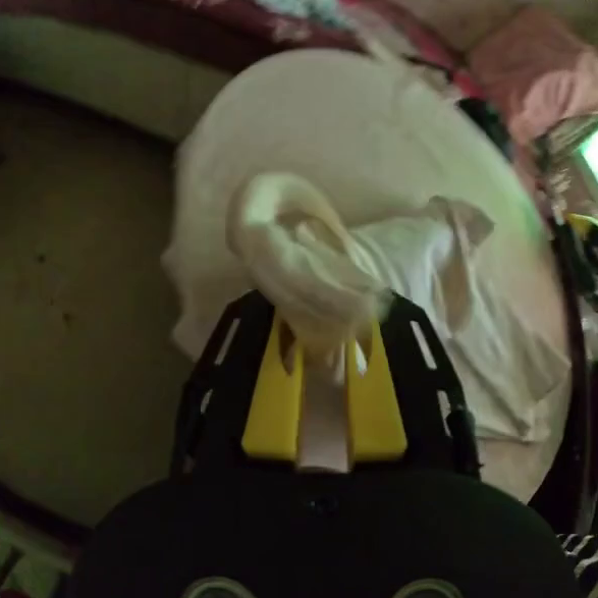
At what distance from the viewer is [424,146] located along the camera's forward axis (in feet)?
1.350

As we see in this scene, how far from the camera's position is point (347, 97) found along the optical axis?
36.3cm

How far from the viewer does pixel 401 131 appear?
395 millimetres

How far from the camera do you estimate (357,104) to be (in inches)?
14.49
